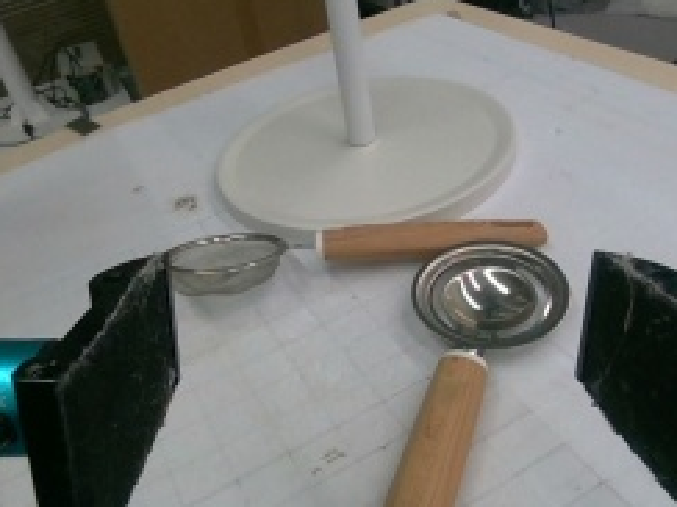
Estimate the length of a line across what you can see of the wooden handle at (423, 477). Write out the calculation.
Real span ≈ 2.1 cm
Endpoints: (398, 470), (456, 488)
Span in the image = √((456 - 398)² + (488 - 470)²) = 61 px
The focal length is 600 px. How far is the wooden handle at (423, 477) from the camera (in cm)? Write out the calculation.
Depth = focal length × real span / span in the image = 600 × 2.1 / 61 = 20.7 cm
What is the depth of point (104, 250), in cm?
39.8
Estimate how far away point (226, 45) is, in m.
1.837
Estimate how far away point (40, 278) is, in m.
0.389
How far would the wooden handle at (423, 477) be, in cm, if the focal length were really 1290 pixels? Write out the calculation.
Depth = focal length × real span / span in the image = 1290 × 2.1 / 61 = 44.4 cm
